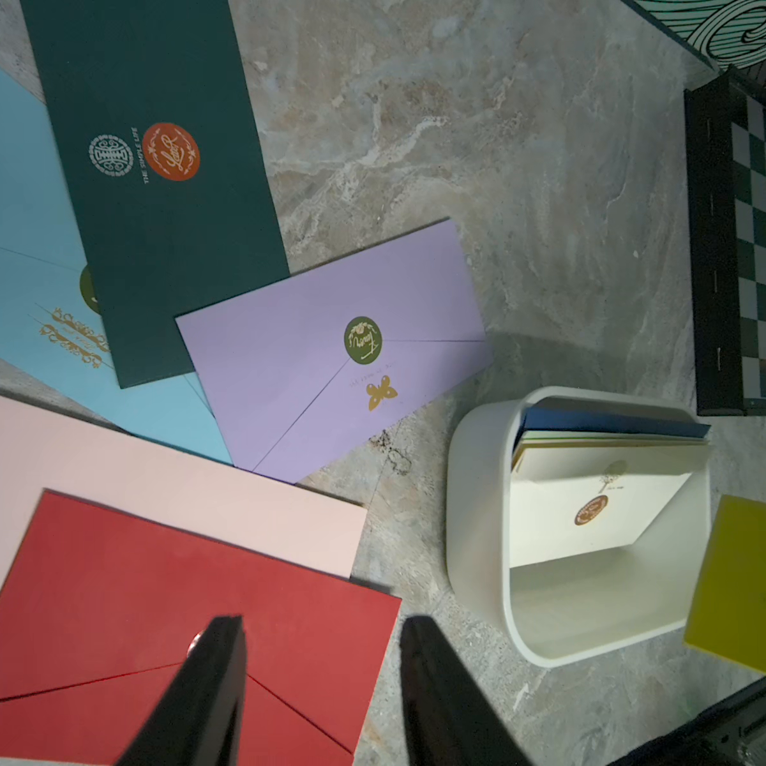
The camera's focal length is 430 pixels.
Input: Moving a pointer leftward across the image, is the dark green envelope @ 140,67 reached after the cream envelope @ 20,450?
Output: No
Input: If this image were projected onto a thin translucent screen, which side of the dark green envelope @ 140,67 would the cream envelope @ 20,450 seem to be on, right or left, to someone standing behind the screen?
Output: Right
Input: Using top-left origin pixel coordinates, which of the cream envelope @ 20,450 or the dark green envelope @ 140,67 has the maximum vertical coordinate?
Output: The cream envelope
